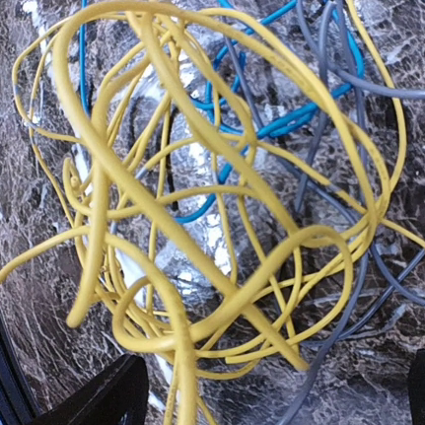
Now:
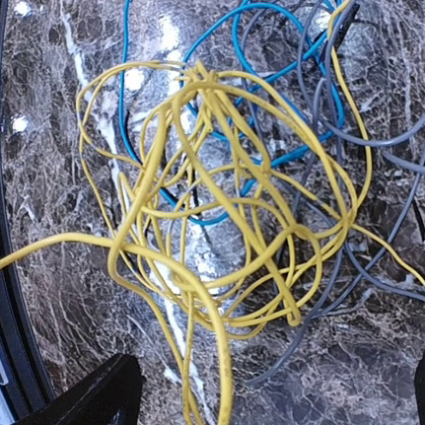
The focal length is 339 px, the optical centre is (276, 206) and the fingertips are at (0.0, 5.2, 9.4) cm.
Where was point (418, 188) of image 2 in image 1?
out of view
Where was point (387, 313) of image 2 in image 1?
out of view
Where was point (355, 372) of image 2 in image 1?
[381, 407]
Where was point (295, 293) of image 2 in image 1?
[303, 311]
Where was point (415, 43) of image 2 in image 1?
out of view
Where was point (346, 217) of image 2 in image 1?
[374, 209]
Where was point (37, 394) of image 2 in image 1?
[24, 410]
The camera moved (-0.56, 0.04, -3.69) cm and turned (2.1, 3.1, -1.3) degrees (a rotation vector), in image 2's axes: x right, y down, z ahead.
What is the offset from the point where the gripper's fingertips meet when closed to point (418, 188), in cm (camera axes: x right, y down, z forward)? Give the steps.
Same point in image 1: out of view, so can't triangulate
Depth by eye ≈ 12.7 cm
Right of the camera ≈ 5.7 cm
Down from the camera ≈ -0.7 cm
From the fingertips = (right, down, depth) - fingertips = (5.7, -0.7, 12.7) - (0.0, 5.2, 9.4) = (5.7, -5.9, 3.3) cm
Would closing now pinch that exact spot? no
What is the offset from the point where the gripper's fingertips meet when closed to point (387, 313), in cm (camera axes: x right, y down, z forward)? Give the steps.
Same point in image 1: out of view, so can't triangulate
Depth by eye ≈ 13.2 cm
Right of the camera ≈ 4.6 cm
Down from the camera ≈ 4.5 cm
From the fingertips = (right, down, depth) - fingertips = (4.6, 4.5, 13.2) - (0.0, 5.2, 9.4) = (4.6, -0.7, 3.8) cm
Would closing now pinch that exact spot? no
